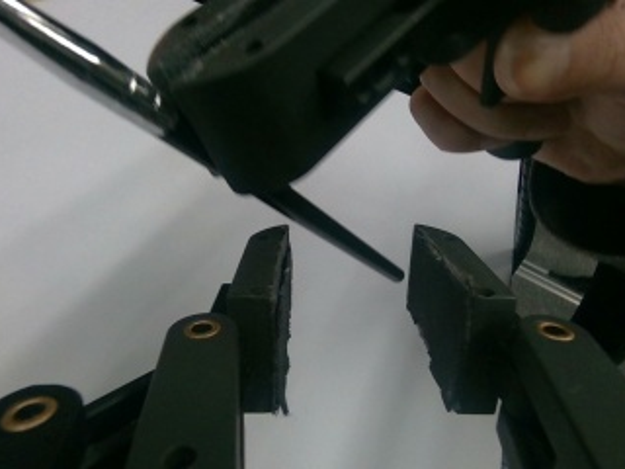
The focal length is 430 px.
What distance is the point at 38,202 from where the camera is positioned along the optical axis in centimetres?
24.7

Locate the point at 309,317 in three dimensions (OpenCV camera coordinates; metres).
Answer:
(-0.002, 0.047, 0.243)

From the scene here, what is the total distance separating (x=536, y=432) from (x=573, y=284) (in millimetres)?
1372

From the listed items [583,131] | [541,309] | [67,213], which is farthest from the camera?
[541,309]

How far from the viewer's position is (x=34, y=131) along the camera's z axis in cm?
28.5

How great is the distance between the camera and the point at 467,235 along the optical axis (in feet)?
1.10

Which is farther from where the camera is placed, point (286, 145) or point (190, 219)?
point (190, 219)

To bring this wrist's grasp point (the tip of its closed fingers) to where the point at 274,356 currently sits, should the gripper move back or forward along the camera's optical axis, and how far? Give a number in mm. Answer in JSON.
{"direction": "back", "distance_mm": 39}

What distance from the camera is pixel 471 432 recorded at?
222 millimetres

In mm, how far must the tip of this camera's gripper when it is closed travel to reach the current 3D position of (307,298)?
142

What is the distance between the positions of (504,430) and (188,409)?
0.05m

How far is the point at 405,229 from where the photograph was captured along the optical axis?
1.044ft

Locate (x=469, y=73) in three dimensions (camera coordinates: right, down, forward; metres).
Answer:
(0.047, -0.048, 0.126)

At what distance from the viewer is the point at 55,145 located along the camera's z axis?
282mm

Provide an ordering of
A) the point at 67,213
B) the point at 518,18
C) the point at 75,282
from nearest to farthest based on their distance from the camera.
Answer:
1. the point at 518,18
2. the point at 75,282
3. the point at 67,213

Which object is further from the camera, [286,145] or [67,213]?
[67,213]

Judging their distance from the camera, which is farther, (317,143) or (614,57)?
(614,57)

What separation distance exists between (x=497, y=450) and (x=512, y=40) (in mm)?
210

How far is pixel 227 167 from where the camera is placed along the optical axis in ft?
0.22

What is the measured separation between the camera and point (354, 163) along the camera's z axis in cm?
36.0

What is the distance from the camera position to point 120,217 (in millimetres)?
255

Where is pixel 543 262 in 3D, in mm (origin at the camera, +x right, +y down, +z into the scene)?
(692, 85, 1258)

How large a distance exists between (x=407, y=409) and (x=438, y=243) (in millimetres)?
156

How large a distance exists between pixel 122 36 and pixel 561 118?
0.39 m

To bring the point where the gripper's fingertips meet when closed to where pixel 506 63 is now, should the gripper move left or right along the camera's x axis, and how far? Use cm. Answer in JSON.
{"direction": "right", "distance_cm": 3.1}

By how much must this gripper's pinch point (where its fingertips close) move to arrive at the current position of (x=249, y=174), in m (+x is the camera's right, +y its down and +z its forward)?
(-0.020, -0.017, -0.045)

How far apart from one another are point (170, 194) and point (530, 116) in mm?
216
